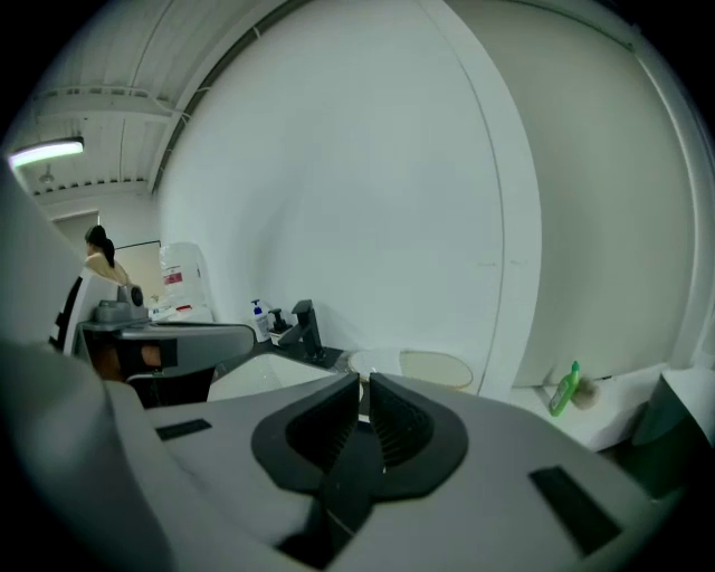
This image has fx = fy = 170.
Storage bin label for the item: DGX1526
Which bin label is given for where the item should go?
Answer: The item should go in the bin labelled DGX1526.
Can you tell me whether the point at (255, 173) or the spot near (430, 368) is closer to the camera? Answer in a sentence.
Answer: Of the point at (255, 173) and the spot near (430, 368), the one in front from the camera's view is the spot near (430, 368).
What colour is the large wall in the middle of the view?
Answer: White.
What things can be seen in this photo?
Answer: There is a gripper, a black tap by a sink, some pump bottles, a green bottle on a ledge, a ceiling light and a person in the background.
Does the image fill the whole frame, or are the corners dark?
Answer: The corners are dark.
